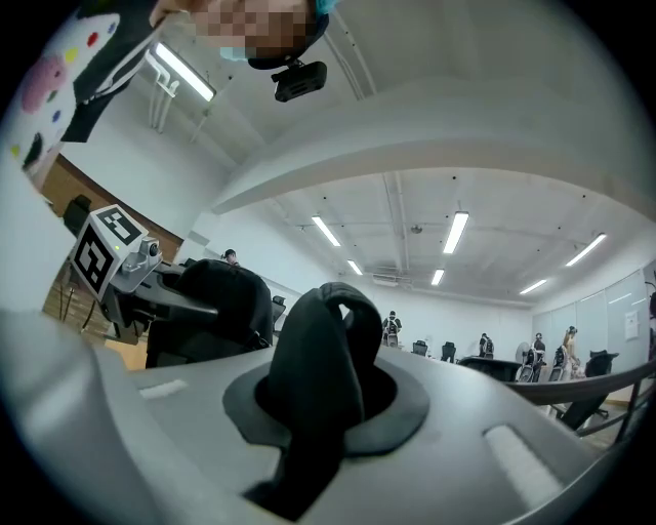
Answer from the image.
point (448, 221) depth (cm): 314.5
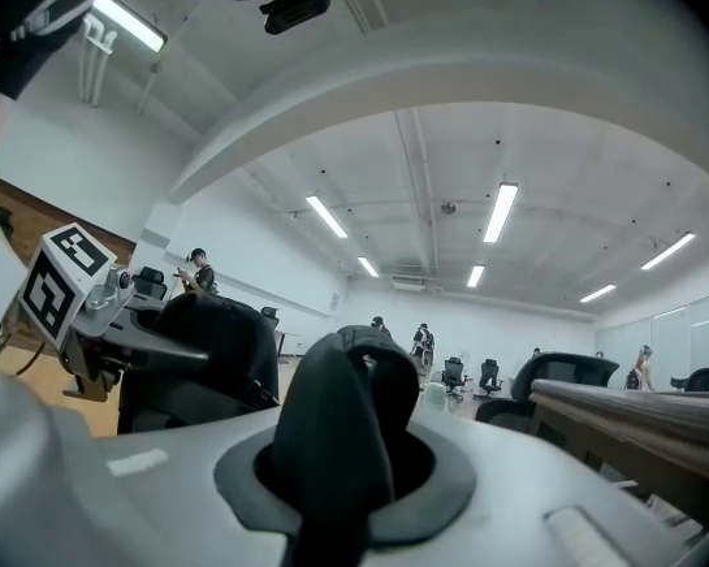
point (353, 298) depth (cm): 668.1
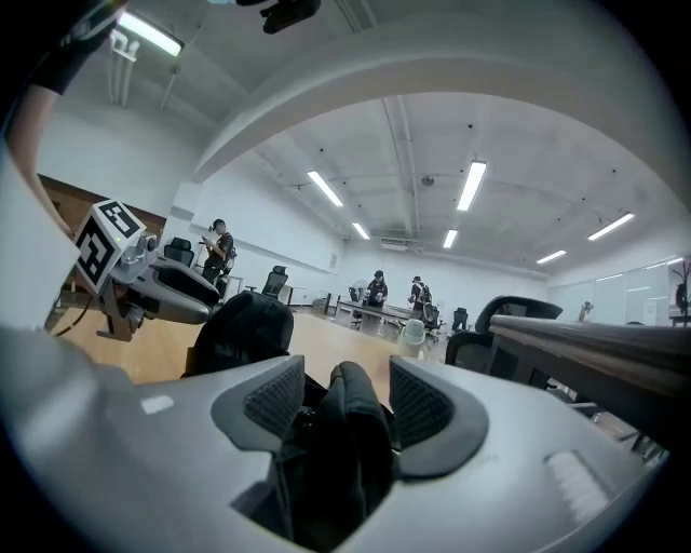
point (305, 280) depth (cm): 556.7
